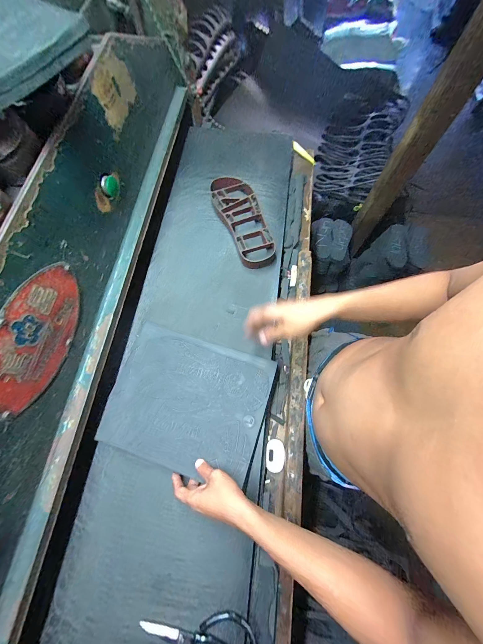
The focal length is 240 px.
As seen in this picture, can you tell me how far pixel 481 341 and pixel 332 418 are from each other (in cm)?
24.9

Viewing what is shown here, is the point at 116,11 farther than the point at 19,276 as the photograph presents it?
Yes

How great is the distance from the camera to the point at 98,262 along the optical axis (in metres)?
0.462

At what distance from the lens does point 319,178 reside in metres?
1.594

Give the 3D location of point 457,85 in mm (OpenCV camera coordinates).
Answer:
(680, -744, 744)

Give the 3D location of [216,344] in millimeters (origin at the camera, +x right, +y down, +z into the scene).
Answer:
(-58, 54, 560)

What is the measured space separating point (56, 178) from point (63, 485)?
49.6 cm

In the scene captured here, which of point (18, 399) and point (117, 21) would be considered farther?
point (117, 21)

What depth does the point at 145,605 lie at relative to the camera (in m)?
0.412

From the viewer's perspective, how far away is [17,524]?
13.84 inches

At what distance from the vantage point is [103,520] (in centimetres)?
45.1

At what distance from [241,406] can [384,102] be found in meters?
2.382

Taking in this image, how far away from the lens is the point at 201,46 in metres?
1.227

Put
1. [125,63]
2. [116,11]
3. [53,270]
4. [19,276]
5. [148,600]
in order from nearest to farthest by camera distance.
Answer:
[19,276] < [53,270] < [148,600] < [125,63] < [116,11]

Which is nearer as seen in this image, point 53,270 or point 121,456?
point 53,270

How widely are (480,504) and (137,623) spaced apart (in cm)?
56.9

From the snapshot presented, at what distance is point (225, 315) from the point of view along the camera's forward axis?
0.591m

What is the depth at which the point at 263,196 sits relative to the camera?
686mm

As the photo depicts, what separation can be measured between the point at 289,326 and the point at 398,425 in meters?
0.209

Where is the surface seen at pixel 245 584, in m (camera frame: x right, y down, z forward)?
(0.007, 0.480, 0.433)

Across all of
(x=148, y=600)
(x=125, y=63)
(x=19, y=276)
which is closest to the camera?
(x=19, y=276)

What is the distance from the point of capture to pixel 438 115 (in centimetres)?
84.6

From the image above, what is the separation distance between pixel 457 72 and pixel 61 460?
139.2 cm
